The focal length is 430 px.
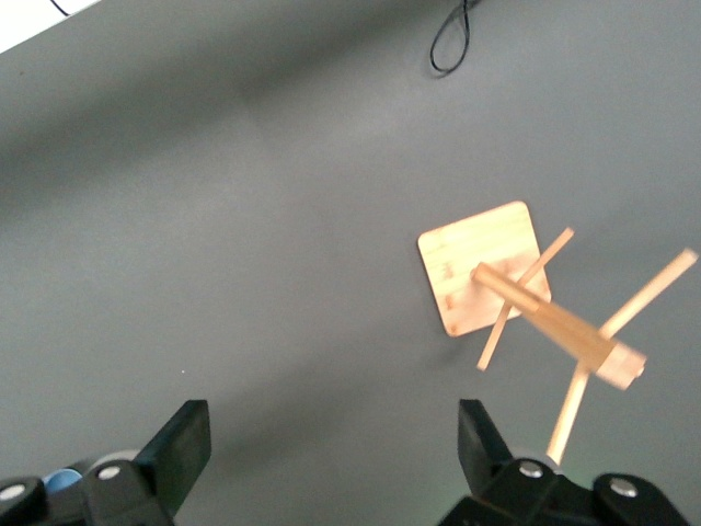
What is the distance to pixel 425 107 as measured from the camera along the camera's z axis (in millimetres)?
578

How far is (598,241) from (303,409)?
19.92 inches

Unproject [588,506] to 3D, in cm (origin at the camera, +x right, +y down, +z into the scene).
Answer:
(5.5, 5.6, 9.7)

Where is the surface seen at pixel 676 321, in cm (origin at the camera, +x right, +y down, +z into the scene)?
(48.8, 8.6, 63.5)

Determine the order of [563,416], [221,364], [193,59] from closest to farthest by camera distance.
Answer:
[563,416]
[193,59]
[221,364]

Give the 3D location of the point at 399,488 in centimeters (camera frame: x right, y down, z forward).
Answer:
(7.4, 36.2, 68.2)

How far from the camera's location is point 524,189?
59.8 centimetres

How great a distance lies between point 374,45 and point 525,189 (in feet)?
0.940

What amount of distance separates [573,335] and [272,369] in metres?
0.444

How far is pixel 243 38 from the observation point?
56.1cm

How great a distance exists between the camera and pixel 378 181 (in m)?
0.595

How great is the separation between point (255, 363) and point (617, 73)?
0.655 m

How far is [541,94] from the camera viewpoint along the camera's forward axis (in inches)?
22.63

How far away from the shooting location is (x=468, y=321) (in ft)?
2.041

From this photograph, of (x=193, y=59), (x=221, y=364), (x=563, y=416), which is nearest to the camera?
(x=563, y=416)

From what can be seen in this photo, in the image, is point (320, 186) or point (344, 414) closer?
point (320, 186)

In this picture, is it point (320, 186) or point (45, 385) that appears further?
point (45, 385)

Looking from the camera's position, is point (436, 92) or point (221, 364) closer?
point (436, 92)

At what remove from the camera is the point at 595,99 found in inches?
22.67

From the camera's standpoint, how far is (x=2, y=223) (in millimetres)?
603

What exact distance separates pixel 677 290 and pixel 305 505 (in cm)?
66.8

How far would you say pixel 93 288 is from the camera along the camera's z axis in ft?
2.039

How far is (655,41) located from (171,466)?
729 mm
